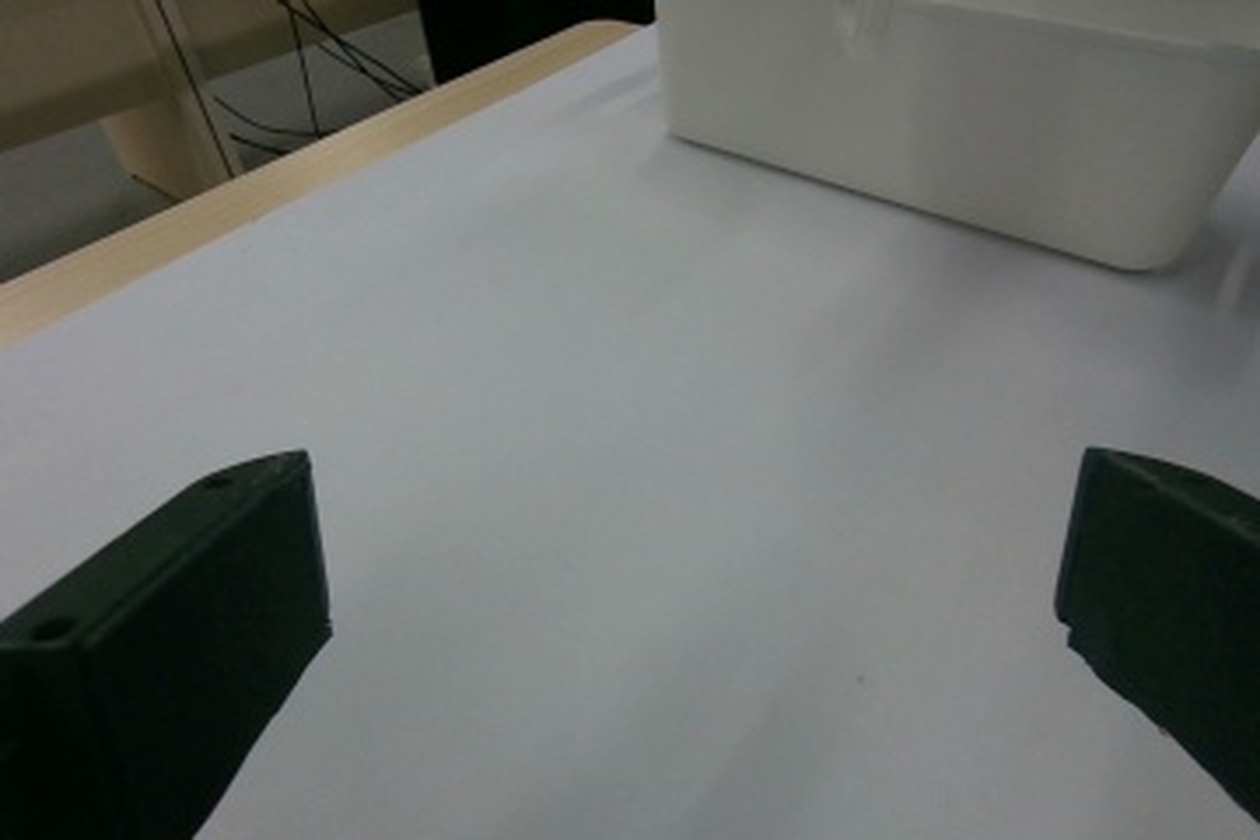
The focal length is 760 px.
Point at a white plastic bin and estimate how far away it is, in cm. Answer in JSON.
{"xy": [978, 120], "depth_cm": 31.8}
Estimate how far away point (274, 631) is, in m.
0.08
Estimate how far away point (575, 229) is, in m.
0.37
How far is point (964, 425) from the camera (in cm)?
27.0
